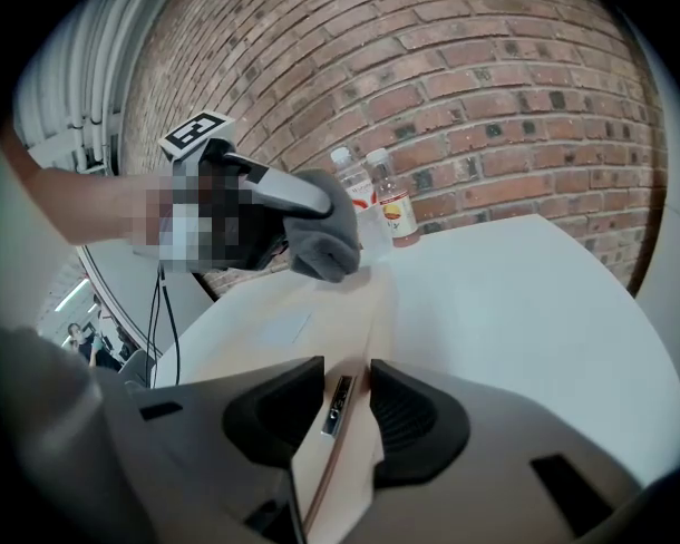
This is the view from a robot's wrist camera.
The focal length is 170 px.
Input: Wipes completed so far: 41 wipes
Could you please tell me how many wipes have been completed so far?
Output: 41 wipes
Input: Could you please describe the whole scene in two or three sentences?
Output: A wrist or hand-held camera looks over a white table set against a brick wall, with dark gripper jaws in the foreground. On the left, an arm reaches in with a second gripper device that has a square black-and-white marker on top and is holding a bundled grey cloth. Two plastic bottles stand near the wall, and a person can be seen far in the background on the left.
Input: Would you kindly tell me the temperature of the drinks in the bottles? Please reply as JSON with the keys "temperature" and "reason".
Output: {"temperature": null, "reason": "The temperature of the drinks cannot be told from a photo."}
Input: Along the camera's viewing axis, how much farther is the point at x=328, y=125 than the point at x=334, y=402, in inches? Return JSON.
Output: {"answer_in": 8.6}
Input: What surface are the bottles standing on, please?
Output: A white tabletop
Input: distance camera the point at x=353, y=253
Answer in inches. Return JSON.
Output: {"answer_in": 6.1}
